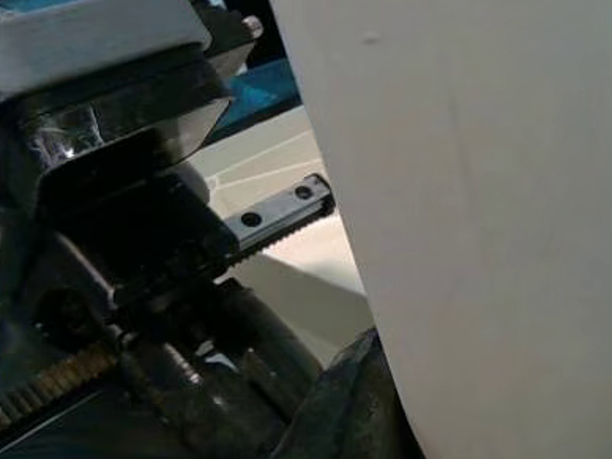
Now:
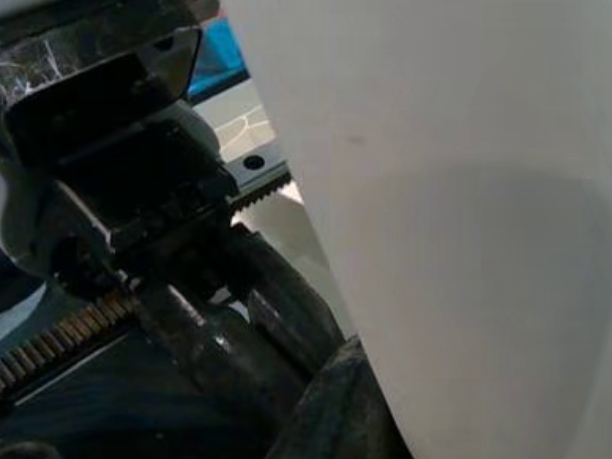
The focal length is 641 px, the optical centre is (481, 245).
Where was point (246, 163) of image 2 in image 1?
[244, 219]
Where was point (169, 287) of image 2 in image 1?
[165, 344]
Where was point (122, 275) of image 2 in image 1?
[115, 329]
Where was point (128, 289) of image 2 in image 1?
[120, 344]
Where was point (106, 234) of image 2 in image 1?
[109, 290]
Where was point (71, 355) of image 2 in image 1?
[45, 411]
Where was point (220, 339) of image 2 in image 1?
[217, 398]
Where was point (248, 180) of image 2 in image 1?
[245, 237]
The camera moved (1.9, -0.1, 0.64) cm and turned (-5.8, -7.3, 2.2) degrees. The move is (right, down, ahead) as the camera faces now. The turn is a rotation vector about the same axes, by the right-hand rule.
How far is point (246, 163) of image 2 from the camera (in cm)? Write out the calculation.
In image 1: (244, 219)
Lens distortion: small
With the camera's turn undone = (244, 219) rotated by (5.8, 7.3, -2.2) degrees = (330, 163)
Disparity in x = 330 - 246 = 84 px
Pixels from centre = 330 - 481 = -151 px
Depth = (focal length * move right - pixels from centre * move ahead) / disparity = (641 * 1.9 - (-151) * 0.64) / 84 = (1217.9 - (-96.64)) / 84 = 1314.54 / 84 = 15.6 cm
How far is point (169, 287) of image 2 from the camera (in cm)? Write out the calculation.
In image 1: (165, 344)
Lens distortion: small
With the camera's turn undone = (165, 344) rotated by (5.8, 7.3, -2.2) degrees = (266, 285)
Disparity in x = 266 - 169 = 97 px
Pixels from centre = 266 - 481 = -215 px
Depth = (focal length * move right - pixels from centre * move ahead) / disparity = (641 * 1.9 - (-215) * 0.64) / 97 = (1217.9 - (-137.6)) / 97 = 1355.5 / 97 = 14.0 cm
